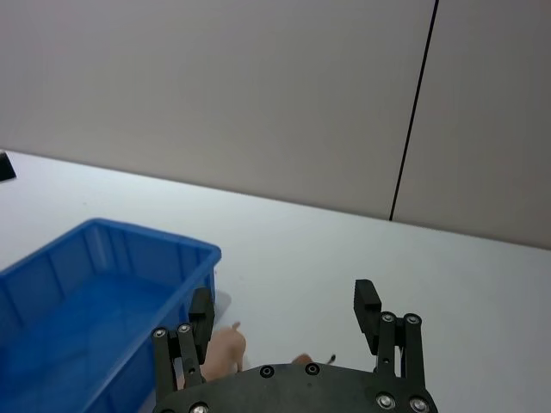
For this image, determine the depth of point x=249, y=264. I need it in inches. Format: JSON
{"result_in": 18.1}
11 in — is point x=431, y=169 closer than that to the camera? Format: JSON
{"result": false}
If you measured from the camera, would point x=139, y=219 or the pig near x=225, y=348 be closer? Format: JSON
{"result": "pig near x=225, y=348"}
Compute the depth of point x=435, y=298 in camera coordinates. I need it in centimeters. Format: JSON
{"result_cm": 40.8}
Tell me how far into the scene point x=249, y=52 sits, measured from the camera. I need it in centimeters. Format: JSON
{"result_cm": 52.9}
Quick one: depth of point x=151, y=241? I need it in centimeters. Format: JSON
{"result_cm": 38.6}
